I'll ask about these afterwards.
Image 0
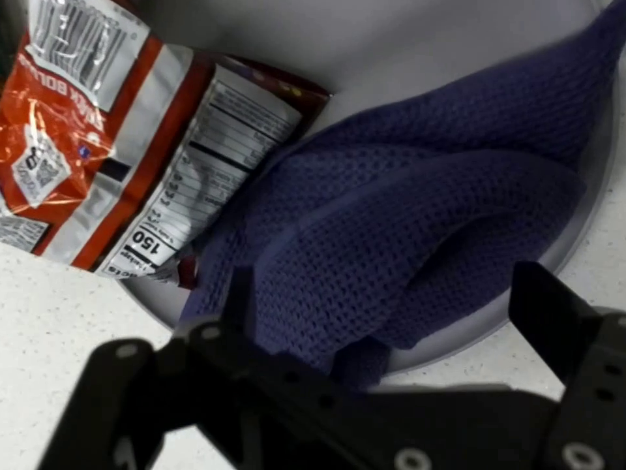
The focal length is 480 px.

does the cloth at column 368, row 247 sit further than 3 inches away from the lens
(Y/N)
Y
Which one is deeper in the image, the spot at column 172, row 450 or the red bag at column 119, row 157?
The spot at column 172, row 450
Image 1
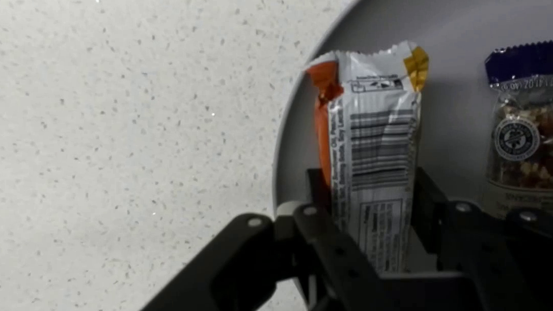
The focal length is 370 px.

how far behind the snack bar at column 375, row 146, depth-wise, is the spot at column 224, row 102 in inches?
2.7 inches
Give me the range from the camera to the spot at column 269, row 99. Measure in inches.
8.0 inches
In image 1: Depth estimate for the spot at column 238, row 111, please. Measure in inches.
8.2 inches
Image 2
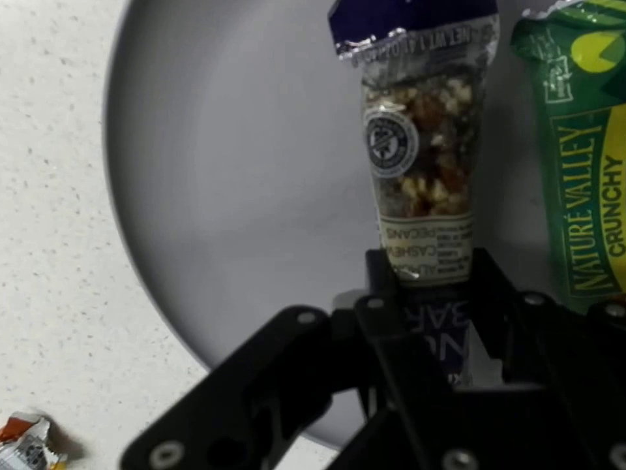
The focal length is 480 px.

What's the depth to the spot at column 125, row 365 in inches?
10.8 inches
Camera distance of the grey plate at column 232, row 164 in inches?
8.0 inches
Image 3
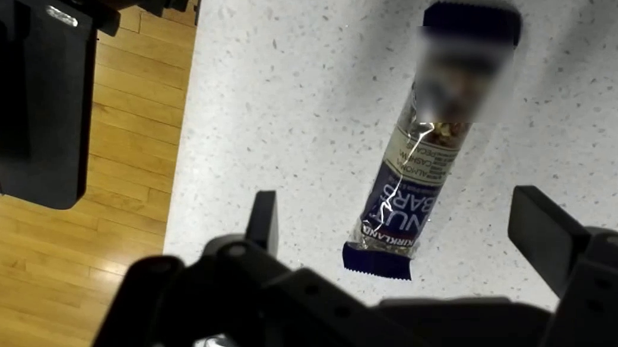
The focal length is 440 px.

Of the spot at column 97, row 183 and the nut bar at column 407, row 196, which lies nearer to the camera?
The nut bar at column 407, row 196
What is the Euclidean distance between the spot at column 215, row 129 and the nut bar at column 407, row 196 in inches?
4.4 inches
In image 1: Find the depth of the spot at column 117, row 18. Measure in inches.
8.2 inches
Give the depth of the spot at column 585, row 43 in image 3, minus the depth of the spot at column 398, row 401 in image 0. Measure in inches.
4.2 inches
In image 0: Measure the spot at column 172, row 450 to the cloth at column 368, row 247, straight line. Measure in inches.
10.0 inches
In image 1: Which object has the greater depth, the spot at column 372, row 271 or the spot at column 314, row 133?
The spot at column 314, row 133
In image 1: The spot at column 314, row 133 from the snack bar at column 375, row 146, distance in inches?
2.4 inches
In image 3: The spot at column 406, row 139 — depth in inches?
8.8 inches
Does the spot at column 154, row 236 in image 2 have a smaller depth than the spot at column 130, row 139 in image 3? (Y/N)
Y
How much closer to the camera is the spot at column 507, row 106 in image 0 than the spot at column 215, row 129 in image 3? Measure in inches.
1.9 inches
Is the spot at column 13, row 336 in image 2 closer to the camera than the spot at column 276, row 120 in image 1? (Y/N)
N
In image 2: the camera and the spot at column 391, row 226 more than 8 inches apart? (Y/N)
N
